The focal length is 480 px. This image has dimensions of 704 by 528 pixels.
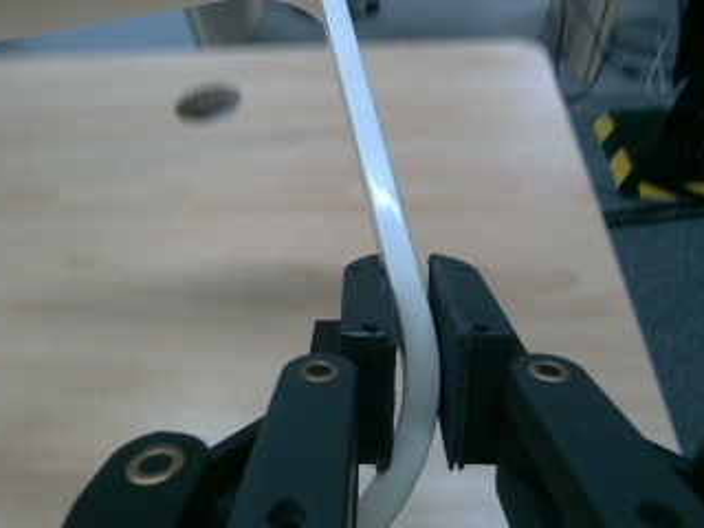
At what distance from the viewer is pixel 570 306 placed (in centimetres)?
20.9

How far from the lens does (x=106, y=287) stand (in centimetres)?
24.2

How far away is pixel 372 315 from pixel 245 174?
0.753 feet

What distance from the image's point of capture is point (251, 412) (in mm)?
191

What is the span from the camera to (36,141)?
339 mm

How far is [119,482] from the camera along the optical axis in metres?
0.053

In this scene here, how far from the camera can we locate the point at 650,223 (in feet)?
3.660

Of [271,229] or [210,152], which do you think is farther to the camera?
[210,152]

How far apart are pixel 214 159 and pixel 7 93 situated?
0.221m

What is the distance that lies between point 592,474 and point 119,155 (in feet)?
1.101

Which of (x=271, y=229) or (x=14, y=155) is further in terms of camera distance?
(x=14, y=155)

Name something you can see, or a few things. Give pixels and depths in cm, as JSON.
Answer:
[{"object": "white handle", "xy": [386, 207], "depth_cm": 11.0}]

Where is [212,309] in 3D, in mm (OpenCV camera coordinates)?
(-65, 21, 227)

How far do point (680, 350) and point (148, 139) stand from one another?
3.266 feet

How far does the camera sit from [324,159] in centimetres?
29.4

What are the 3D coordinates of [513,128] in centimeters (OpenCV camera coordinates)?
(10.2, -8.5, 29.7)

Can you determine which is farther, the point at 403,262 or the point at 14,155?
the point at 14,155

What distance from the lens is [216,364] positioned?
20.7cm
